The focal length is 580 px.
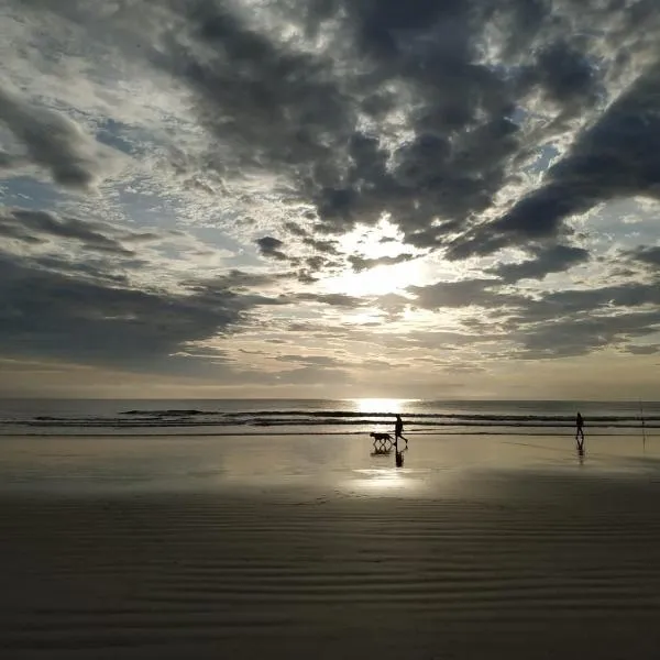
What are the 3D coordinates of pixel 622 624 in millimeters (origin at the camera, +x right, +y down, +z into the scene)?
(3007, 3030, 5930)

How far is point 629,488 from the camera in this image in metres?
15.6

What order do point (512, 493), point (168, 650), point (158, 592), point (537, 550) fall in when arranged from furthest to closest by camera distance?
point (512, 493), point (537, 550), point (158, 592), point (168, 650)

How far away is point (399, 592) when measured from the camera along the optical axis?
6.86 metres

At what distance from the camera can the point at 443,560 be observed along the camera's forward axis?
26.8ft

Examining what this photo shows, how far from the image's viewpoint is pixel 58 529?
33.7 ft

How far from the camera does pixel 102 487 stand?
50.6 feet

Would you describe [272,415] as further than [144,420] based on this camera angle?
Yes

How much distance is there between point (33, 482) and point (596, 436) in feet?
118

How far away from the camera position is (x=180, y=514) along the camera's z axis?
1167 cm

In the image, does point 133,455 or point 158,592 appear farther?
point 133,455

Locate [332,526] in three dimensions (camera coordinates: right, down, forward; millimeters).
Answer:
(50, 3545, 10398)

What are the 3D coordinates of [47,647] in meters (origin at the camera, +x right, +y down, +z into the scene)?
(-2.64, 2.97, 5.39)

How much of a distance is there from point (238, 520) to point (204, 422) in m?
44.5

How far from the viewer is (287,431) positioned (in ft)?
141

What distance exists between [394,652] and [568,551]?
15.1ft

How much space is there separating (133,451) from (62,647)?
22.3 meters

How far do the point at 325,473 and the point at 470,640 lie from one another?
45.0 ft

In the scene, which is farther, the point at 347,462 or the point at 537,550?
the point at 347,462

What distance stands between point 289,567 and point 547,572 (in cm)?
344

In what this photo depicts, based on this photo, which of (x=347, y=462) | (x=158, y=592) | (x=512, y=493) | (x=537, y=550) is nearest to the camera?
(x=158, y=592)

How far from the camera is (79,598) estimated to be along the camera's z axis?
6652 millimetres

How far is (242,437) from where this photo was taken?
121 feet
